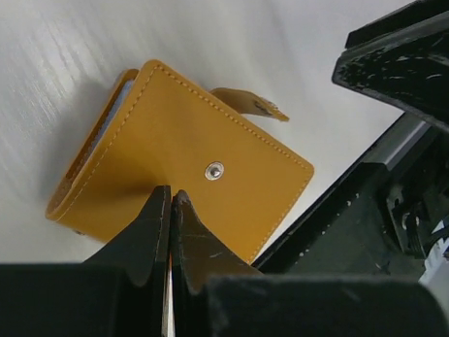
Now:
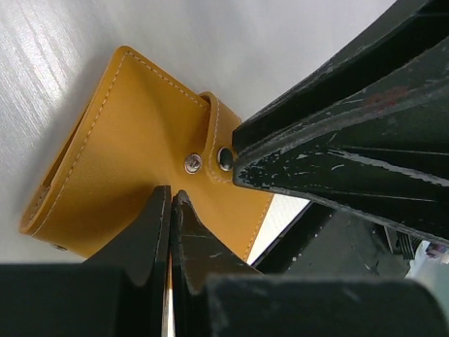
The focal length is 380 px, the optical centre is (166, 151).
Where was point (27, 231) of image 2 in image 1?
[52, 217]
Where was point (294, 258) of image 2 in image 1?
[301, 254]
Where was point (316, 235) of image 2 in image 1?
[324, 232]
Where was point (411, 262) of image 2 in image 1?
[426, 263]
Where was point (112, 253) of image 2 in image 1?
on the gripper
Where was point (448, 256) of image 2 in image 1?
out of view
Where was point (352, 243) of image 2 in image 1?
[362, 242]
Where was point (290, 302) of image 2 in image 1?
on the gripper
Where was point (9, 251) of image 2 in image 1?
[37, 233]
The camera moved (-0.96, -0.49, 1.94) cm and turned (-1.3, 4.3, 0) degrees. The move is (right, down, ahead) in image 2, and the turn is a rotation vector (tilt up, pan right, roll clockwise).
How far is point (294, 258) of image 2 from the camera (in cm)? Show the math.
Match in image 1: (301, 254)
Lens distortion: small
Without the rotation = (301, 254) rotated by (1.3, -4.3, 0) degrees = (269, 243)
Shift in x = 269 - 294 = -25 px
Pixels from centre = 269 - 166 = 103 px
Depth = (focal length × move right - pixels from centre × move ahead) / shift = (380 × (-0.96) - 103 × 1.94) / (-25) = (-364.8 - 199.82) / (-25) = -564.62 / (-25) = 22.6 cm
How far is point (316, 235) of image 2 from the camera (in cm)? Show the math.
Match in image 1: (324, 232)
Lens distortion: small
Without the rotation = (324, 232) rotated by (1.3, -4.3, 0) degrees = (291, 221)
Shift in x = 291 - 316 = -25 px
Pixels from centre = 291 - 166 = 125 px
Depth = (focal length × move right - pixels from centre × move ahead) / shift = (380 × (-0.96) - 125 × 1.94) / (-25) = (-364.8 - 242.5) / (-25) = -607.3 / (-25) = 24.3 cm
